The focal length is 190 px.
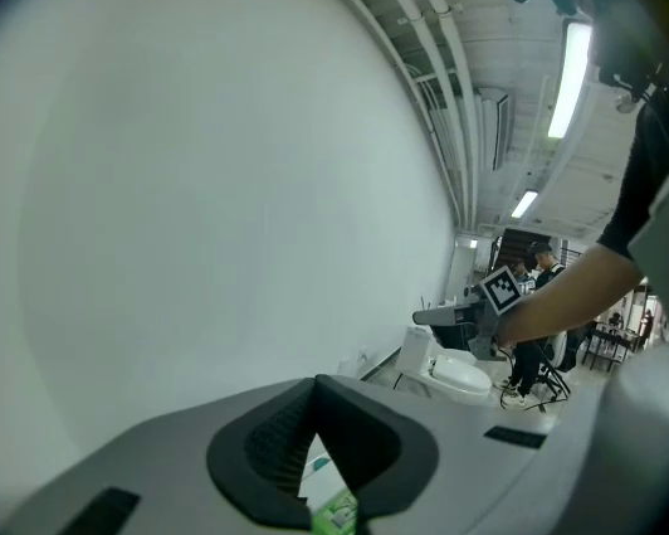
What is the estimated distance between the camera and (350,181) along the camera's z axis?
1067 millimetres

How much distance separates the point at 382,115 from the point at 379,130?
0.189 m

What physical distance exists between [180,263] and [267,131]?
55.8cm

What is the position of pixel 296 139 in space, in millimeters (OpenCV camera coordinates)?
(-153, -551, 721)

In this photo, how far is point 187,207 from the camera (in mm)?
440

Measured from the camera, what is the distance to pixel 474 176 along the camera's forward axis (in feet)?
9.545

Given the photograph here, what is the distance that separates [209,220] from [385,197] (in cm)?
131.0

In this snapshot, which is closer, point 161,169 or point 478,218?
point 161,169

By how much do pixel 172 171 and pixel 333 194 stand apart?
73.6cm

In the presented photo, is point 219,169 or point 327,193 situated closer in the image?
point 219,169

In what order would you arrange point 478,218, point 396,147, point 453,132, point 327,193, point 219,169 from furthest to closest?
point 478,218 > point 453,132 > point 396,147 > point 327,193 > point 219,169

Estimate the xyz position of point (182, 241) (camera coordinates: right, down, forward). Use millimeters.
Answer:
(-427, -83, 443)

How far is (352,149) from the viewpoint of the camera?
104.5 cm

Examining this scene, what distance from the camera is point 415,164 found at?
1.979 meters

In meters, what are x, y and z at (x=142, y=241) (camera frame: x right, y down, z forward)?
(-0.489, -0.079, 0.349)

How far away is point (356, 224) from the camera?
119.2 cm

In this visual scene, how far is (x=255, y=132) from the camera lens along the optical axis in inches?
22.44

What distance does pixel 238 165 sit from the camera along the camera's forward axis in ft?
1.790

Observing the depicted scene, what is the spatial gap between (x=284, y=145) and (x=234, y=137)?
0.221 meters

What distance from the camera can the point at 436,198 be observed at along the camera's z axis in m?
3.133

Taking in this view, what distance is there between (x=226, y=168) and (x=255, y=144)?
15.2 cm

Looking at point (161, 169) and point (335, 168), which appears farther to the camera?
point (335, 168)

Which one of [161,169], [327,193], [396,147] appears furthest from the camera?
[396,147]
